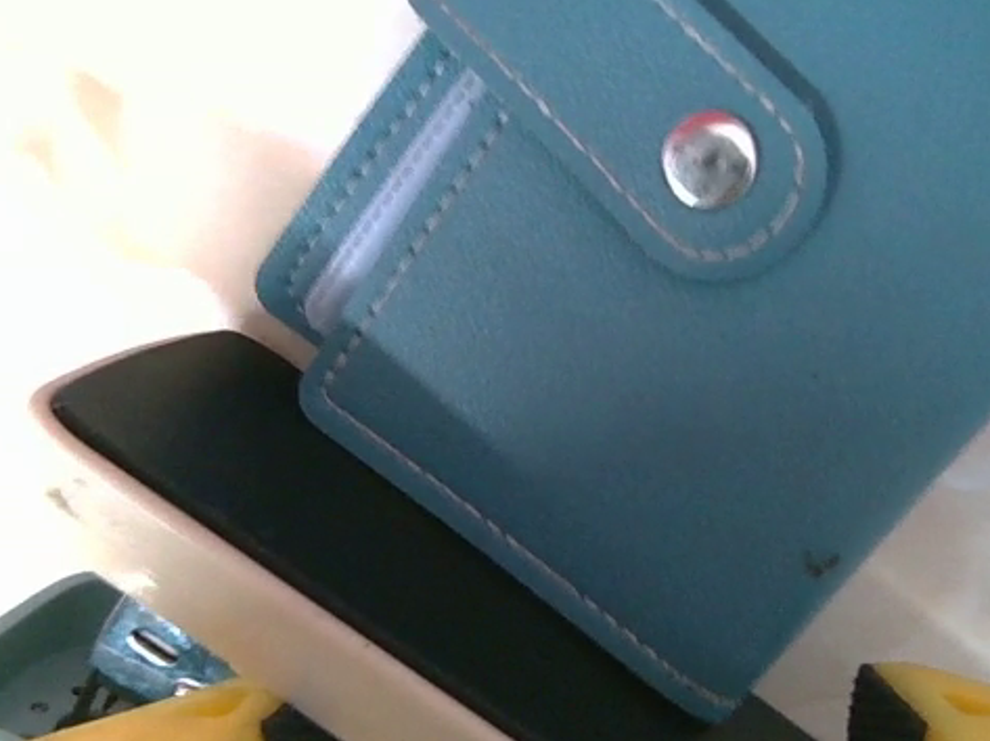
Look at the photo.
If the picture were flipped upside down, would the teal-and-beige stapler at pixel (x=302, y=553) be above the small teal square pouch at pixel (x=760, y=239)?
yes
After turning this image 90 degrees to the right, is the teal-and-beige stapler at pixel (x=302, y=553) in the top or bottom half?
top
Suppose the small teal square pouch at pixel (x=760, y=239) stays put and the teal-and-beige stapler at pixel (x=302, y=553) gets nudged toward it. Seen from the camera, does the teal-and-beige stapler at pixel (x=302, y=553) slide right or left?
right
